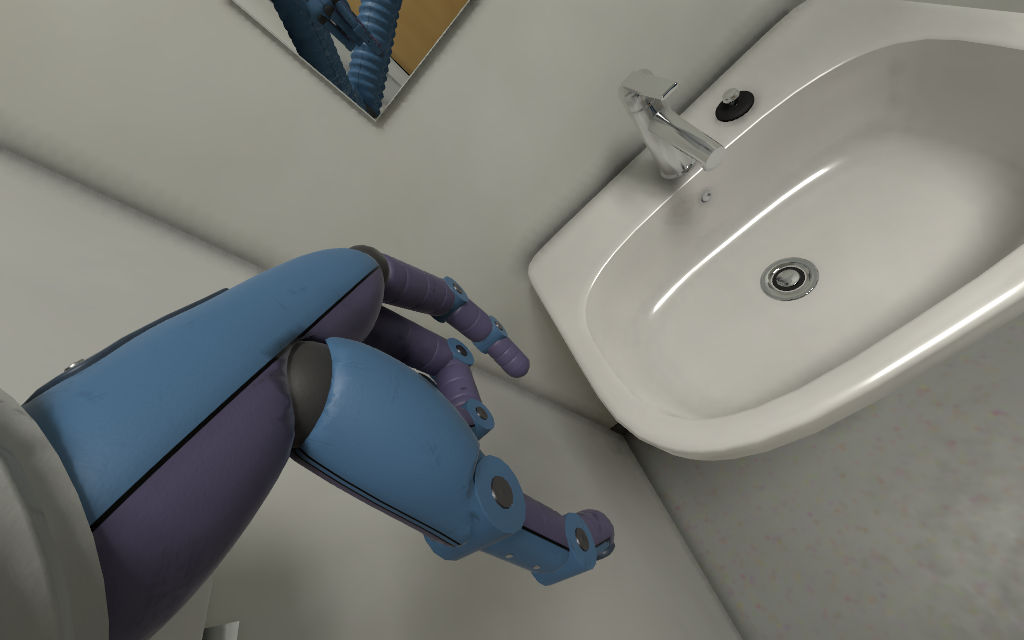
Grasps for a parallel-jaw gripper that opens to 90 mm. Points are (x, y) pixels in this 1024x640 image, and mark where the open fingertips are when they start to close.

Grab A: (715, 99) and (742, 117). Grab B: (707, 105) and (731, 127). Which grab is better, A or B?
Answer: A

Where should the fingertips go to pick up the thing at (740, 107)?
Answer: [[710, 118], [758, 92]]

